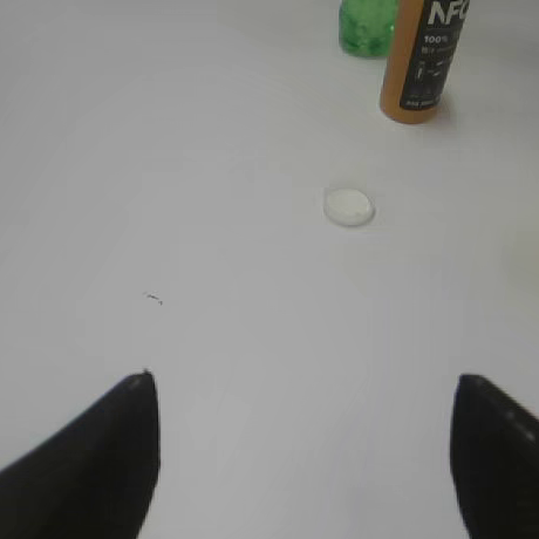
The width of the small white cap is 3.8 cm.
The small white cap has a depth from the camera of 44.1 cm.
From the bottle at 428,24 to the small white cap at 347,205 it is 14.3 cm.
